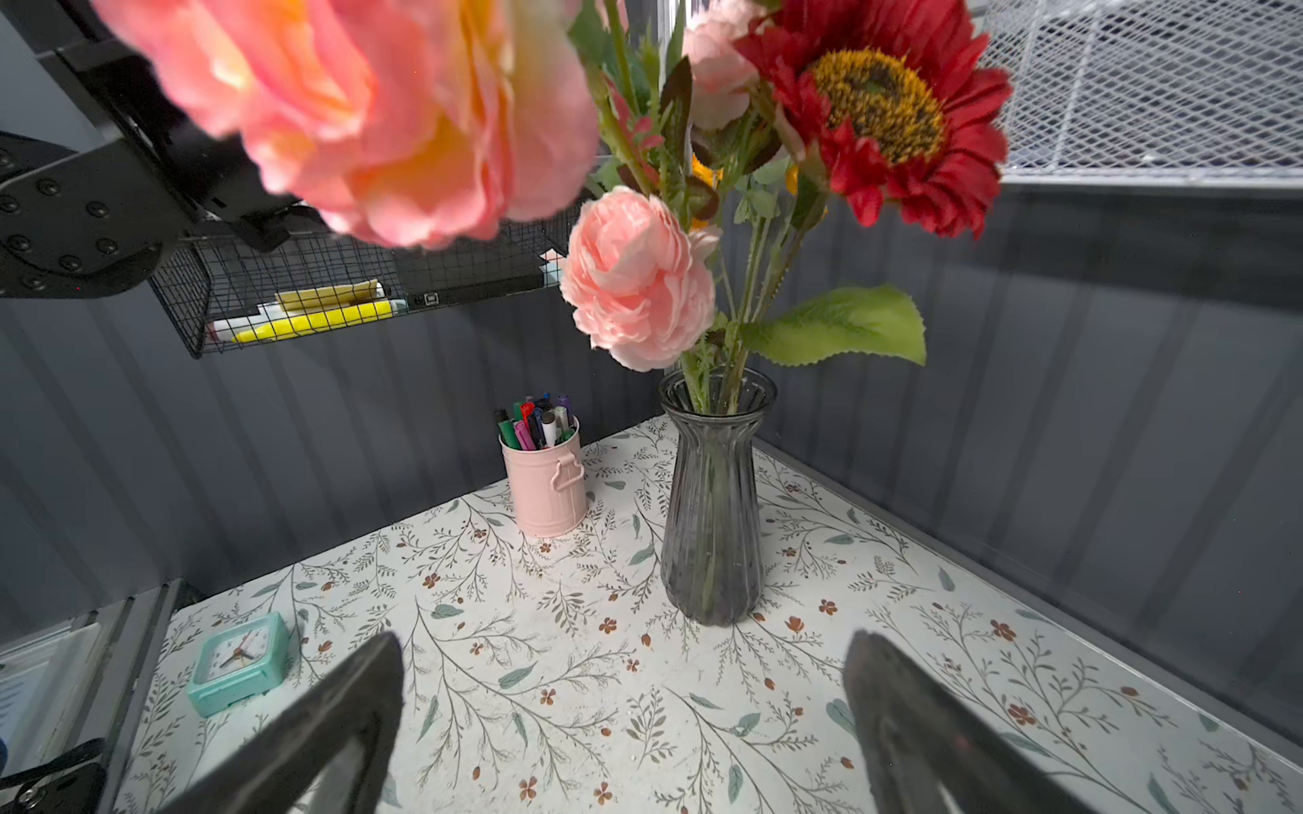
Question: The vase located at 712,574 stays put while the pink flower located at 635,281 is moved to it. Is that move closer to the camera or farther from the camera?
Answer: Farther

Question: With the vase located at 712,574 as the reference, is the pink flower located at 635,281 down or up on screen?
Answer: Up

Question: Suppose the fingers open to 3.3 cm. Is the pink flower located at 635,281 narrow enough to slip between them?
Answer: No

